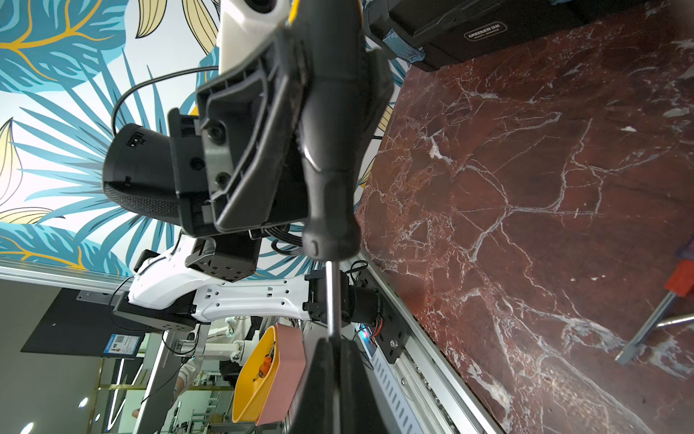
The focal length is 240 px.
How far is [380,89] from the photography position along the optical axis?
0.080 m

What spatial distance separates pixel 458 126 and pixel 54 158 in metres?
0.803

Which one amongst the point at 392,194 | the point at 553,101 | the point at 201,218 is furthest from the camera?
the point at 392,194

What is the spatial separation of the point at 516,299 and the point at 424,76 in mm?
459

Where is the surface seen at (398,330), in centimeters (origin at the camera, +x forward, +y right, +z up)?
(40.9, 9.7, -18.3)

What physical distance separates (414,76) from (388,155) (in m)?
0.179

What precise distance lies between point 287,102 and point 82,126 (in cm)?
69.5

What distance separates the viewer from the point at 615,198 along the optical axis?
21.8cm

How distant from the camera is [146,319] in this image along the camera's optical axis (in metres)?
0.370

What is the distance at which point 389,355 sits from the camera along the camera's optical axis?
413mm

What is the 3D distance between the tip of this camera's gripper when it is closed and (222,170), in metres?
0.089

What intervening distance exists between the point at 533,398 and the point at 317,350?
0.275m

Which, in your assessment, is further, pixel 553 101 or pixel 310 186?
pixel 553 101

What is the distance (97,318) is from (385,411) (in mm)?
795

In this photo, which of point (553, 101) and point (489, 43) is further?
point (489, 43)

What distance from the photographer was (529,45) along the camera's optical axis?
32.9 cm

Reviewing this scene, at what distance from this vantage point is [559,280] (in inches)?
9.46

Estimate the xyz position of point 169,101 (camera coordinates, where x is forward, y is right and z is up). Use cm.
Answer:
(53.7, -37.7, 23.0)

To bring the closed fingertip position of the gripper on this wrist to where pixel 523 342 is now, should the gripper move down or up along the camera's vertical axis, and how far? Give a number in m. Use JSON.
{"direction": "down", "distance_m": 0.075}

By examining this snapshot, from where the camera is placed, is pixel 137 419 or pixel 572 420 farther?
pixel 137 419

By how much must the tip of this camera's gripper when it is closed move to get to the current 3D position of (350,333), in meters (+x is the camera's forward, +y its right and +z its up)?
(0.453, 0.020, -0.202)

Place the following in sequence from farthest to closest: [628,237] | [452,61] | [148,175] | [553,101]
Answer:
[452,61], [553,101], [628,237], [148,175]

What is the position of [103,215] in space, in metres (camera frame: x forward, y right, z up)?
(0.566, -0.552, -0.004)

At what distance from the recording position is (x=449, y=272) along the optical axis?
35.9 cm

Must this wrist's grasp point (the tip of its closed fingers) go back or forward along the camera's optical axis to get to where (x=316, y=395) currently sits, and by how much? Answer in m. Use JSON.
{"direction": "back", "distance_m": 0.029}

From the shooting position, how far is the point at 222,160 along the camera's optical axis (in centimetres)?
11.1

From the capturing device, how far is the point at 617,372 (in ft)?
0.635
